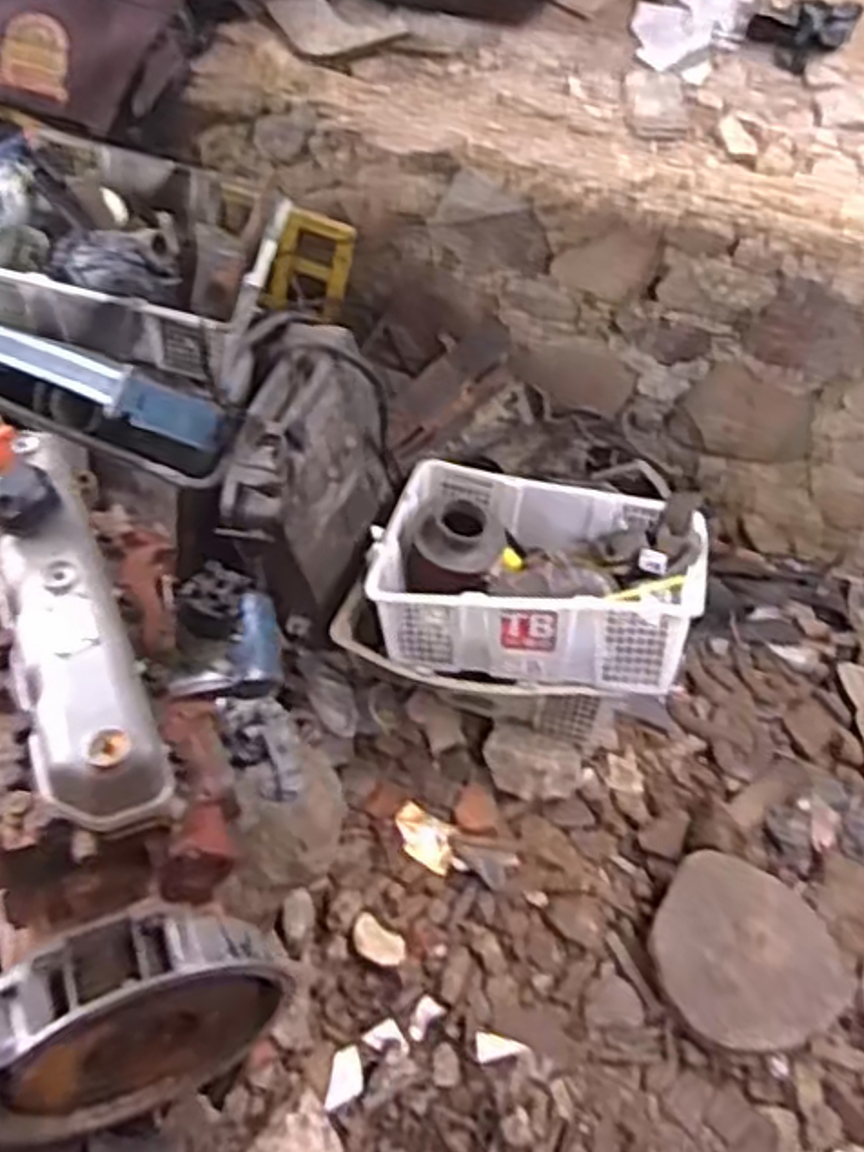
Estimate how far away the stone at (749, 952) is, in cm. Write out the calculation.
Edge pixels: (648, 952), (842, 952)
Actual span: about 27.7 cm
Span in the image = 842 - 648 = 194 px
Focal length: about 1040 px
Depth = focal length * actual span / span in the image = 1040 * 27.7 / 194 = 148.5 cm
